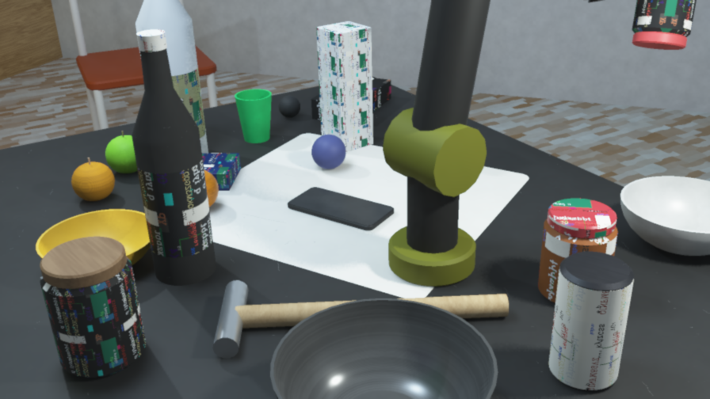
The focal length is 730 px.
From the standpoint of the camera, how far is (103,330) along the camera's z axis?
0.718 m

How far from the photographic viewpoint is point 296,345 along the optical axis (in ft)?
2.270

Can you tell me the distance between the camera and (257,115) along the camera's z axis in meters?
1.288

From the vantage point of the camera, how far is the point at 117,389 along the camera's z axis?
0.728 m

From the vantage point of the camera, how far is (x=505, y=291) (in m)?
0.866

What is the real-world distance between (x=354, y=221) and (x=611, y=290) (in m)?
0.434

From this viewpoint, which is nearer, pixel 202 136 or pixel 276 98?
pixel 202 136

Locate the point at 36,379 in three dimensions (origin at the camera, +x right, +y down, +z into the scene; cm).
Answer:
(-32.4, 18.3, 74.4)

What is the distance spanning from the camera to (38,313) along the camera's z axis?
0.850 m

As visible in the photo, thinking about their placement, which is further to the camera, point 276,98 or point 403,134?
point 276,98

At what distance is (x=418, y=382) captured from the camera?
2.330 feet

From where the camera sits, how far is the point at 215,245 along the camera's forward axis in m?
0.985

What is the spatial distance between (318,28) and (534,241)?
0.510 meters

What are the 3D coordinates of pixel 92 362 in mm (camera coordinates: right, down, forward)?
(-261, 163, 729)

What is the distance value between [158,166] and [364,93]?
0.503 metres

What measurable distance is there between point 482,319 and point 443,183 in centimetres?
15.8

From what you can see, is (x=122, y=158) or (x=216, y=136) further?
(x=216, y=136)
